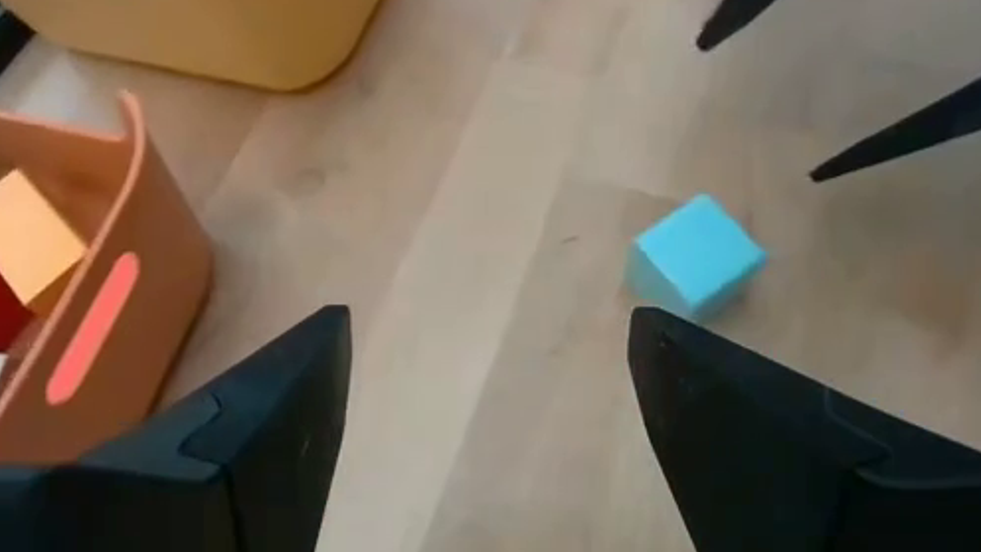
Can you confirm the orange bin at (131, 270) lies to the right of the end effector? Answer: no
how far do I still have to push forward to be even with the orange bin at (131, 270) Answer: Estimated 89mm.
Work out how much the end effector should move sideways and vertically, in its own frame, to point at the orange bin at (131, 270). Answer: Shift 105mm to the left and 24mm down.
